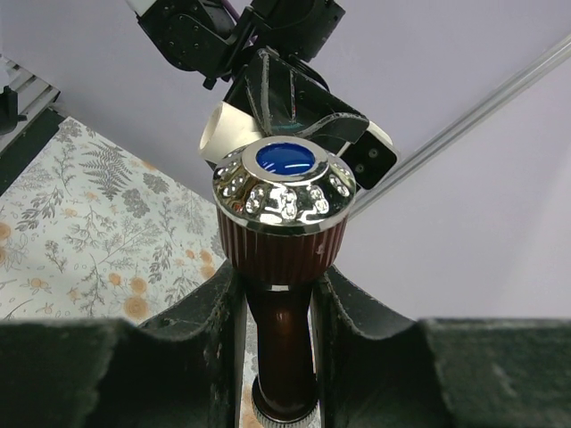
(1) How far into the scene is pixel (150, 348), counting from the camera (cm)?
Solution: Approximately 4.1 cm.
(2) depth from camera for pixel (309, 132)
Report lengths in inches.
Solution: Approximately 8.2 in.
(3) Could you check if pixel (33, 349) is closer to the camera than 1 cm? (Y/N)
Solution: N.
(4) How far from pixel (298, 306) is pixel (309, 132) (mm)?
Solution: Approximately 127 mm.
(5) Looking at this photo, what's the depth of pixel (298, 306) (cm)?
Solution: Approximately 11.0 cm.
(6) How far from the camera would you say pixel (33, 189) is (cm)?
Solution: Approximately 53.7 cm.
